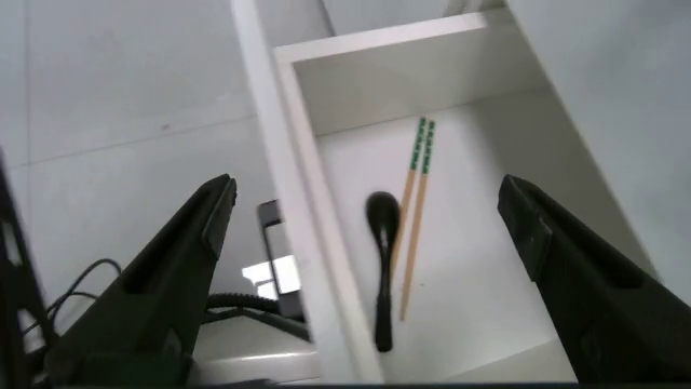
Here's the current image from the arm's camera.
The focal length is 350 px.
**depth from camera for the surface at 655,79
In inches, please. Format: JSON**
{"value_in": 7.7}

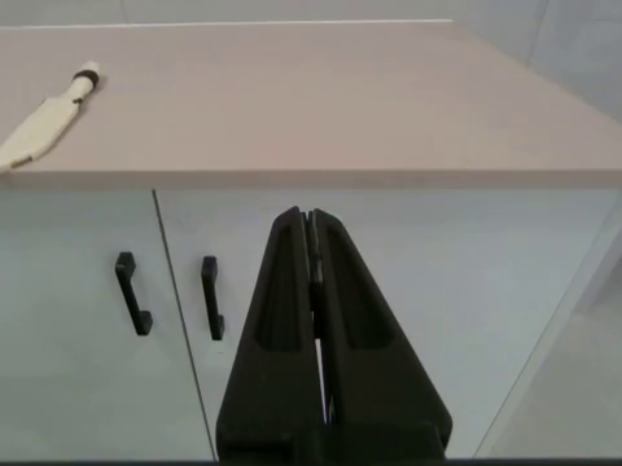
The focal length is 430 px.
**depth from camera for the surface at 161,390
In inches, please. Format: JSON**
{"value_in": 22.8}

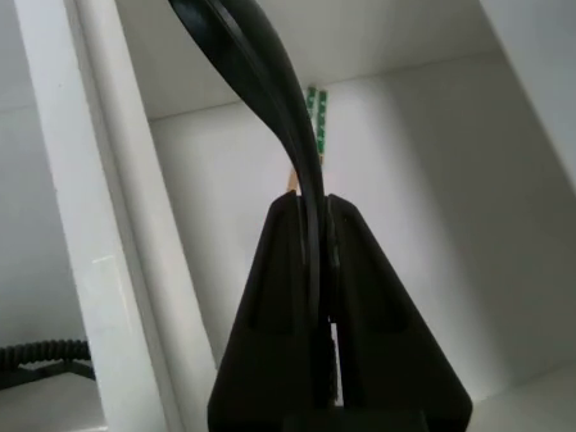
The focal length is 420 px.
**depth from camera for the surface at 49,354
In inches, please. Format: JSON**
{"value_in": 17.0}

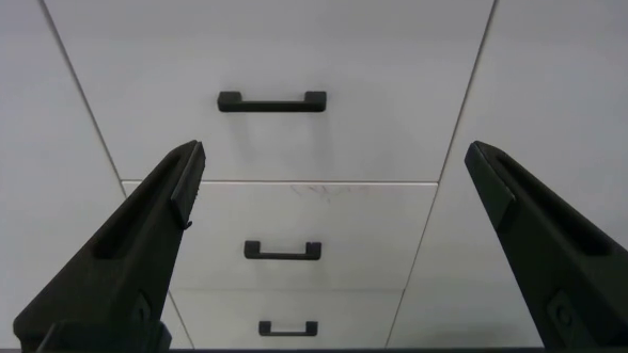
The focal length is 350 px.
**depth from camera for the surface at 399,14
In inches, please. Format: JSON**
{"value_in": 11.3}

